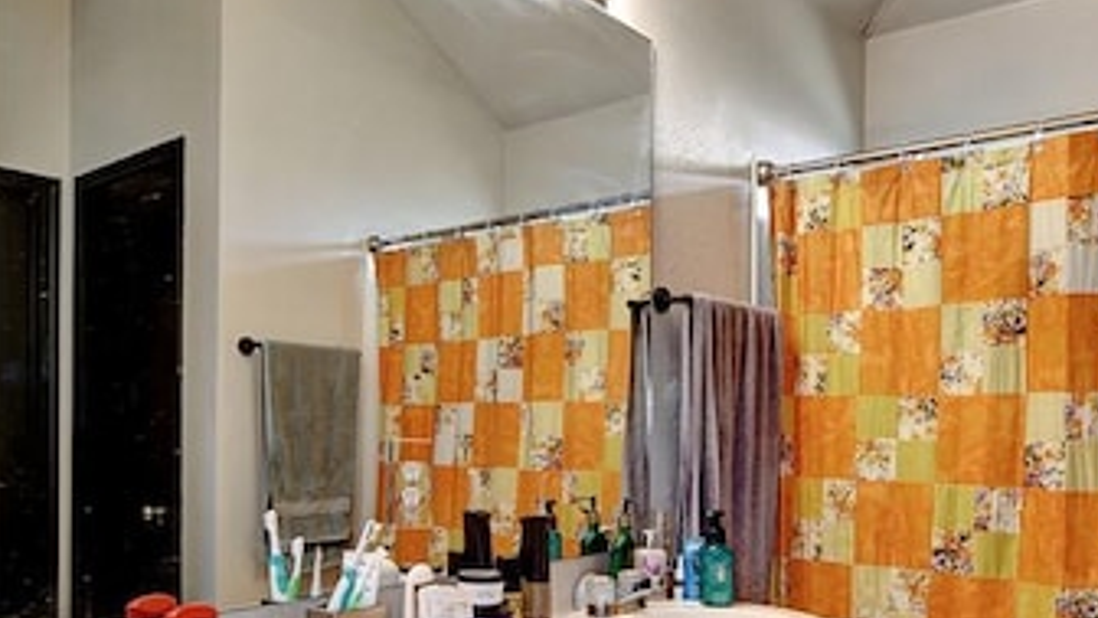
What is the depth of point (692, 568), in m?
1.89
